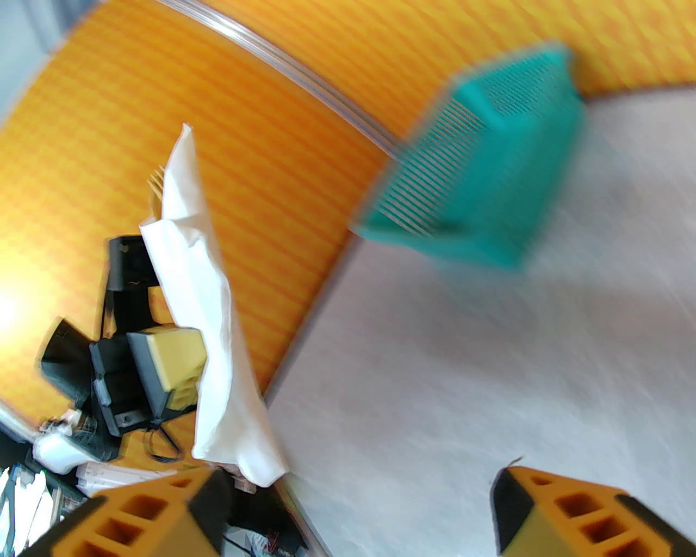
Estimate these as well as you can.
Assess if point (251, 230) is at a larger distance from the camera than point (325, 407).
yes
How far from the camera would you say point (507, 440) is (centimeters)?
~27.9 centimeters
what depth is point (147, 534) at
(in centimeters)
~5.2 centimeters
Let me know whether point (631, 391) is farther from the camera than 40 centimeters.
no
